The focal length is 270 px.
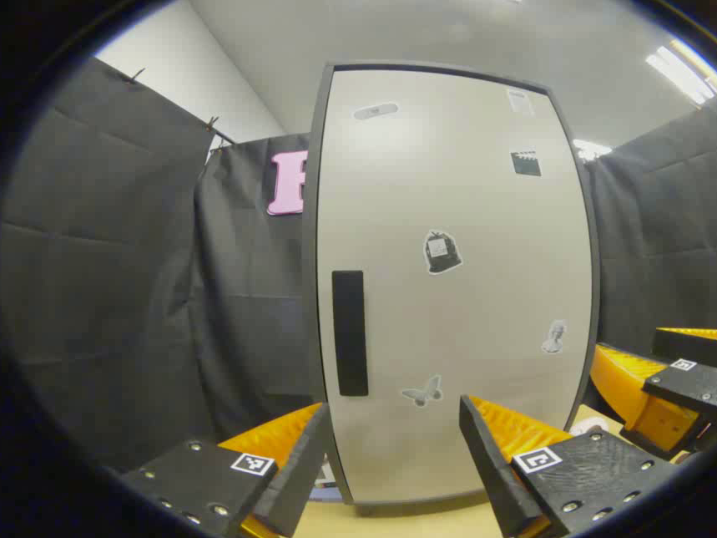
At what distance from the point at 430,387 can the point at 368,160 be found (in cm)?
33.0

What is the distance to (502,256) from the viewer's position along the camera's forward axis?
0.289m

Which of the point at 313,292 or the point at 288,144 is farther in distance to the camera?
the point at 288,144

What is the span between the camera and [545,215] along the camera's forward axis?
28.5 centimetres

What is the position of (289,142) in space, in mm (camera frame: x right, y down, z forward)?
(-353, -689, 1136)

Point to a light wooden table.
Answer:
(389, 535)

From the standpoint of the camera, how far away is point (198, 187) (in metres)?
1.036

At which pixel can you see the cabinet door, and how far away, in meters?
(451,292), 0.294 meters

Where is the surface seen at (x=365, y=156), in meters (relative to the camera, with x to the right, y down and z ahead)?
(0.006, -0.160, 0.310)

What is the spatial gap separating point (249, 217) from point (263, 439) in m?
1.112

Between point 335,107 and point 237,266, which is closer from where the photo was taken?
point 335,107

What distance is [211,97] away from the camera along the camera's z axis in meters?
1.324

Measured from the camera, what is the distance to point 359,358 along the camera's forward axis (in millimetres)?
297

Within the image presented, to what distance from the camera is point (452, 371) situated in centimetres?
29.1

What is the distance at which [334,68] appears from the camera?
32.7 centimetres

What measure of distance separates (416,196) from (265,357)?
93.3 cm

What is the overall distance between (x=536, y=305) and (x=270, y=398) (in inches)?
41.48

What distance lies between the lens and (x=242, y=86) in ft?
5.576

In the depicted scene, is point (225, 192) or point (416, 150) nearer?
point (416, 150)
